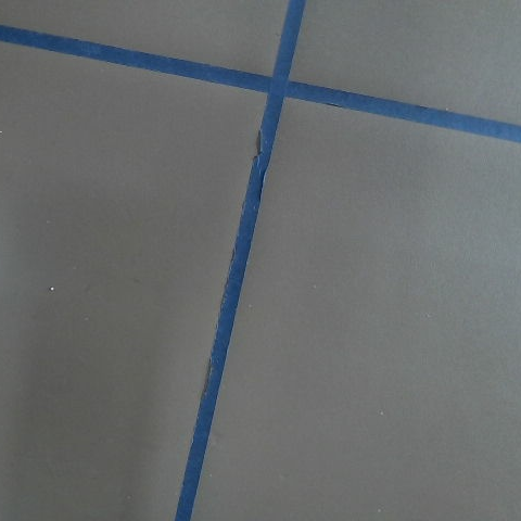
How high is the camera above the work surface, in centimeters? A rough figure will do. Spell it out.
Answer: thirty-two centimetres
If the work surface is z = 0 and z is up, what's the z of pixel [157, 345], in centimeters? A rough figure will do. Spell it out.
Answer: zero centimetres
